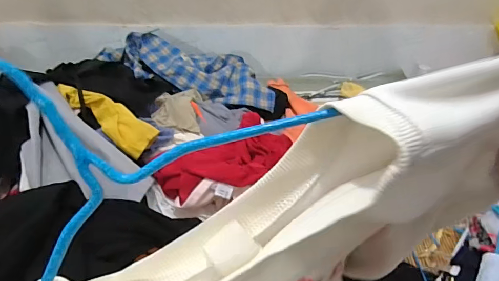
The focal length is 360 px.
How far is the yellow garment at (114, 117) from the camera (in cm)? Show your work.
Endpoints: (61, 83), (149, 146)
Physical size ≈ 22.1 cm
Apparent size = sqrt((149 - 61)^2 + (146 - 83)^2) = 108 px
Depth = focal length * physical size / apparent size = 360 * 22.1 / 108 = 73.7 cm
